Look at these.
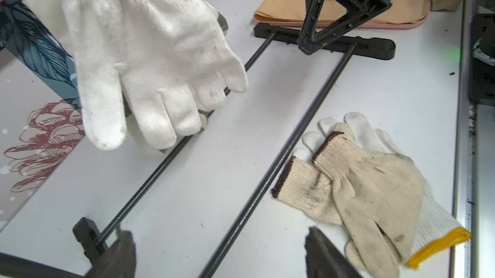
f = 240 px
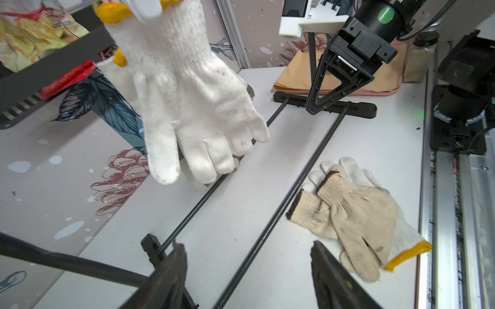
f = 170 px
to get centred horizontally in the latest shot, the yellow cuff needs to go left.
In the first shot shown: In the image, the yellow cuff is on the right.
